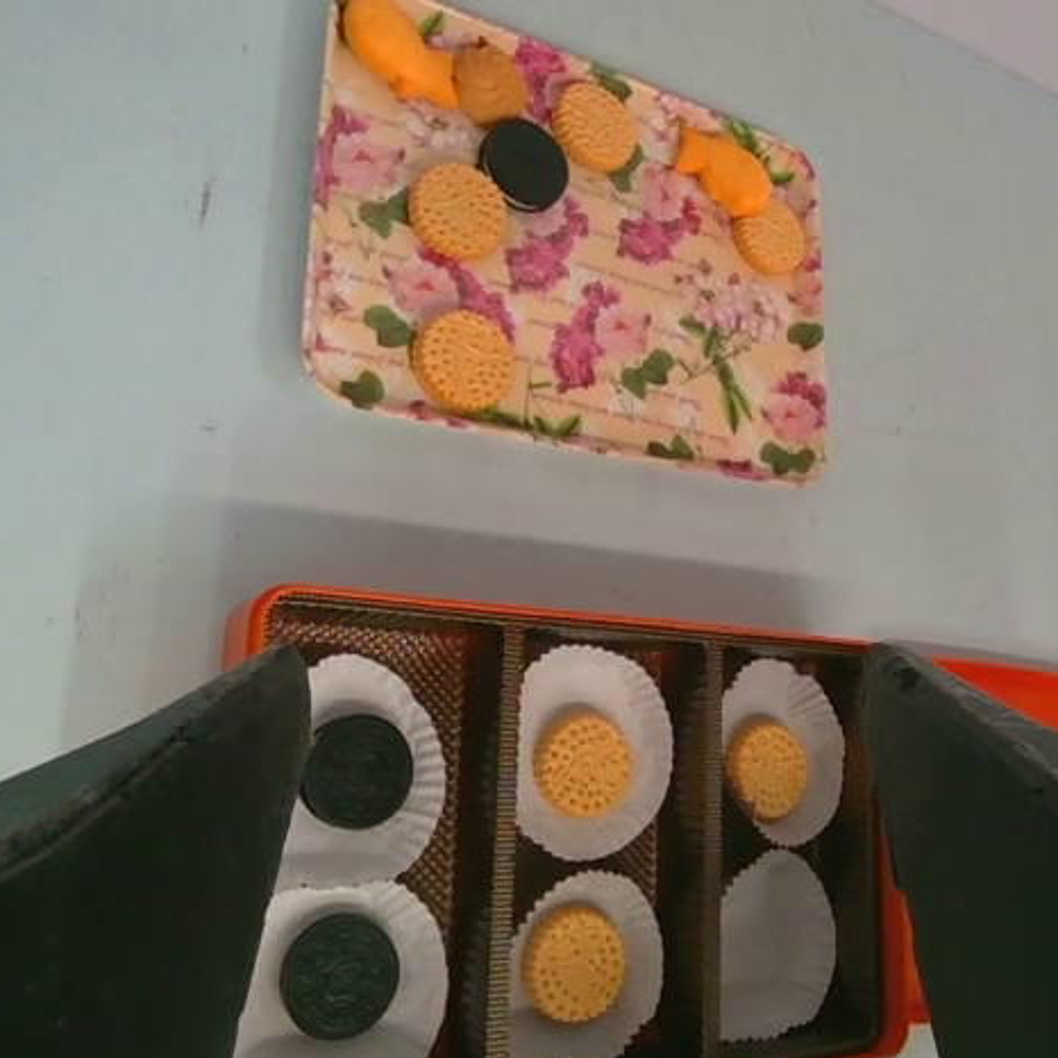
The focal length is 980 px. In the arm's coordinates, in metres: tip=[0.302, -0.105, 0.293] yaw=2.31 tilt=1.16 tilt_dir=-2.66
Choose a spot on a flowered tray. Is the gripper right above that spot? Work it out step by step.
Flowered tray: pixel (670, 373)
Spot straight below the gripper: (235, 720)
Offset right in the image ≈ 0.210 m
Offset up in the image ≈ 0.185 m
Image right, in the arm's axes = (cos(yaw), sin(yaw)) = (cos(2.31), sin(2.31)) = (-0.674, 0.739)
Image up, in the arm's axes = (-sin(yaw), cos(yaw)) = (-0.739, -0.674)
Move = offset right · image right + offset up · image up = 0.210 · (-0.674, 0.739) + 0.185 · (-0.739, -0.674) = (-0.278, 0.030) m
Target = tip + move = (0.302, -0.105) + (-0.278, 0.030) = (0.024, -0.075) m
Length of the move = √((-0.278)² + 0.030²) = 0.280 m
Lined up (within 0.02 m)? 0.280 ≥ 0.02, so no
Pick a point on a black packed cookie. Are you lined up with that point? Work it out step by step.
Black packed cookie: pixel (525, 160)
Spot straight below the gripper: (235, 720)
Offset right in the image ≈ 0.117 m
Offset up in the image ≈ 0.275 m
Image right, in the arm's axes = (cos(yaw), sin(yaw)) = (cos(2.31), sin(2.31)) = (-0.674, 0.739)
Image up, in the arm's axes = (-sin(yaw), cos(yaw)) = (-0.739, -0.674)
Move = offset right · image right + offset up · image up = 0.117 · (-0.674, 0.739) + 0.275 · (-0.739, -0.674) = (-0.282, -0.099) m
Target = tip + move = (0.302, -0.105) + (-0.282, -0.099) = (0.020, -0.204) m
Length of the move = √((-0.282)² + (-0.099)²) = 0.299 m
Lined up (within 0.02 m)? 0.299 ≥ 0.02, so no
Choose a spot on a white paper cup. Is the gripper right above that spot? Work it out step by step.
White paper cup: pixel (584, 679)
Spot straight below the gripper: (235, 720)
Offset right in the image ≈ 0.153 m
Offset up in the image ≈ 0.019 m
Image right, in the arm's axes = (cos(yaw), sin(yaw)) = (cos(2.31), sin(2.31)) = (-0.674, 0.739)
Image up, in the arm's axes = (-sin(yaw), cos(yaw)) = (-0.739, -0.674)
Move = offset right · image right + offset up · image up = 0.153 · (-0.674, 0.739) + 0.019 · (-0.739, -0.674) = (-0.117, 0.100) m
Target = tip + move = (0.302, -0.105) + (-0.117, 0.100) = (0.185, -0.005) m
Length of the move = √((-0.117)² + 0.100²) = 0.154 m
Lined up (within 0.02 m)? 0.154 ≥ 0.02, so no
